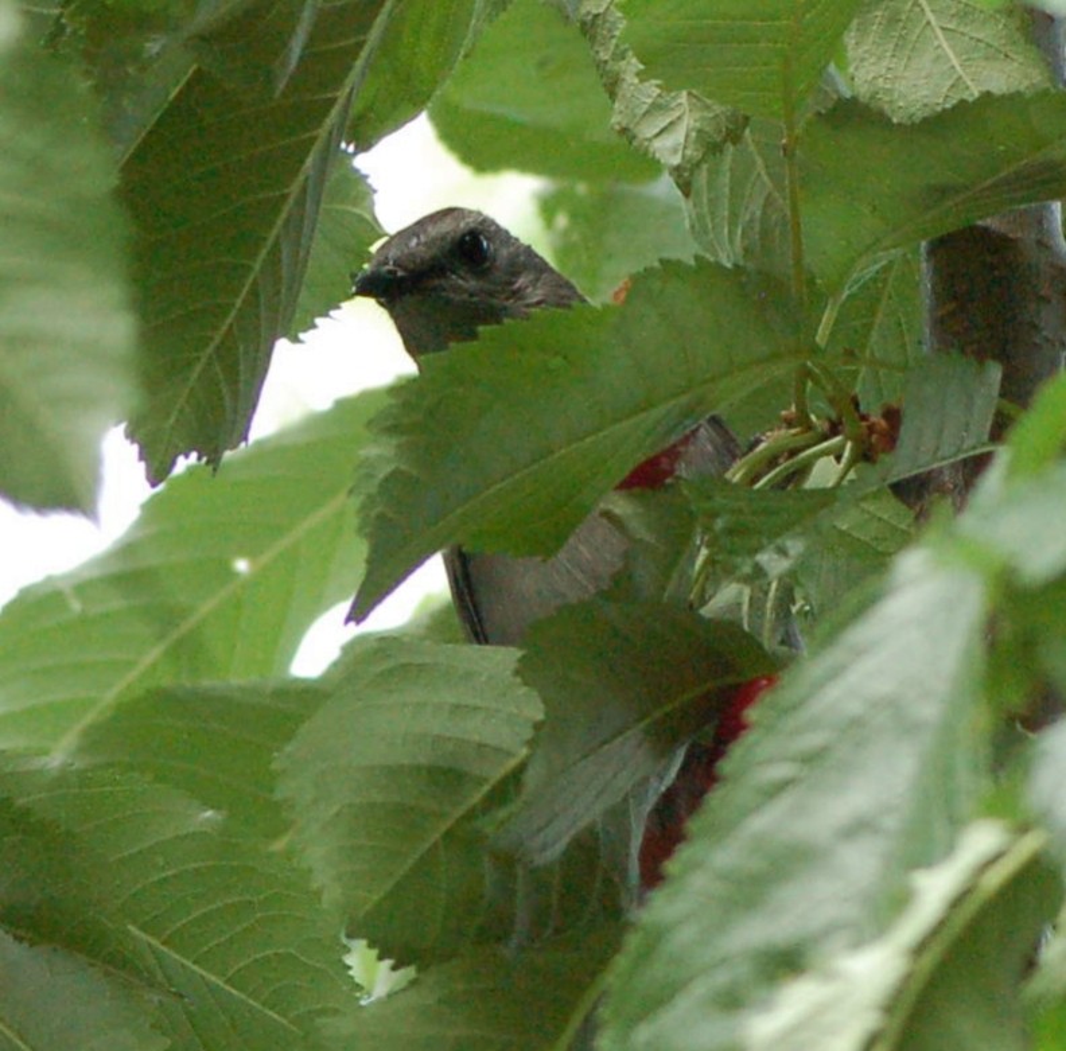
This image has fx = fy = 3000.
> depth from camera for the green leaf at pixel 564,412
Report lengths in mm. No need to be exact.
502
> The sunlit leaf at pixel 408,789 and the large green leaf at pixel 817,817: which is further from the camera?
sunlit leaf
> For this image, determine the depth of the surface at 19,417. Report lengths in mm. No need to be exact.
335
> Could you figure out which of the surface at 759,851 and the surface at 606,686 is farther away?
surface at 606,686
